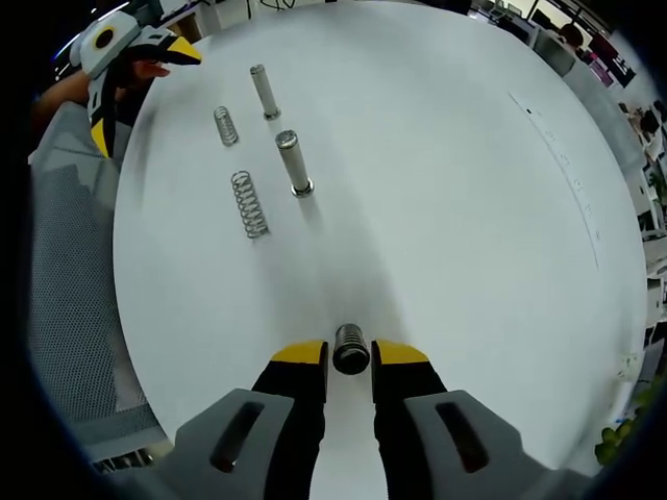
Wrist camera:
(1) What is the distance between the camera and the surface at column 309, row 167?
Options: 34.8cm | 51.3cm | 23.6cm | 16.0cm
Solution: 16.0cm
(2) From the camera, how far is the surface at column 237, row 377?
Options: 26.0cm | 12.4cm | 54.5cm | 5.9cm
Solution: 12.4cm
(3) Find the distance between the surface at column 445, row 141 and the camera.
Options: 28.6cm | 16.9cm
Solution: 16.9cm
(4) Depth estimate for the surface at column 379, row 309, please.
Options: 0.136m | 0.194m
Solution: 0.136m
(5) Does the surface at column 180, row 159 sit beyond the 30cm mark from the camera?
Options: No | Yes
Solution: No
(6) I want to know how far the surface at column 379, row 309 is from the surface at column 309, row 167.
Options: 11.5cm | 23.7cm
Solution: 11.5cm
